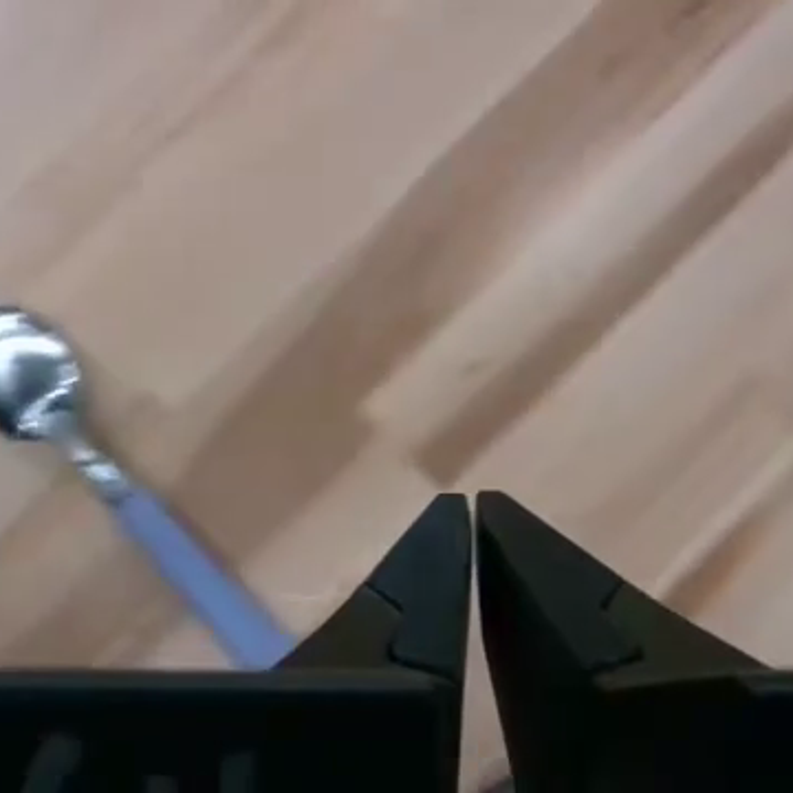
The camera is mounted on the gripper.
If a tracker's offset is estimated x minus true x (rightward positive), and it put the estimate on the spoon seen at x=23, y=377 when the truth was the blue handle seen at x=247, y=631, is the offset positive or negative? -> negative
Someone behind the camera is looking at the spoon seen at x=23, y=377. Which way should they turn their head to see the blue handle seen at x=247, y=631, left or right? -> right
